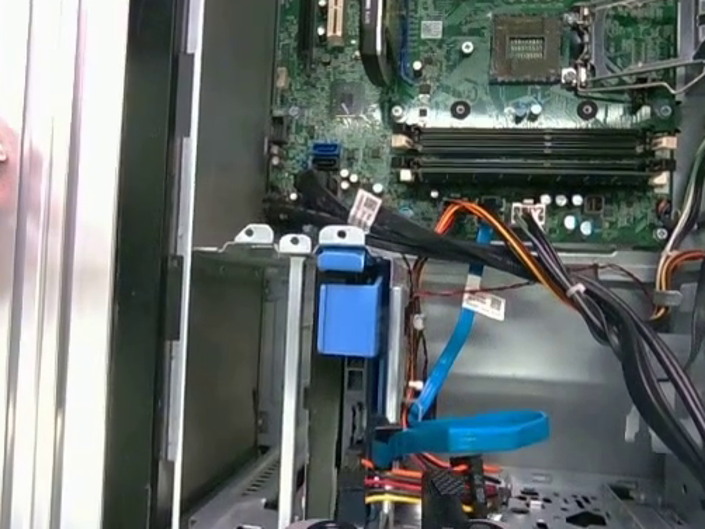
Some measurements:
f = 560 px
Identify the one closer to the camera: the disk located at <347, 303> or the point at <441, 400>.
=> disk located at <347, 303>
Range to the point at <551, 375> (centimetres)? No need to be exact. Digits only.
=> 35
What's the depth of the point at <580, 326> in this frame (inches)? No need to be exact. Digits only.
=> 14
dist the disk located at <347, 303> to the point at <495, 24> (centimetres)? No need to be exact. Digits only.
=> 23
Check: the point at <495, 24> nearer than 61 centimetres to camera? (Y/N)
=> Y
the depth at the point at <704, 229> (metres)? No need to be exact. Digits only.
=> 0.33
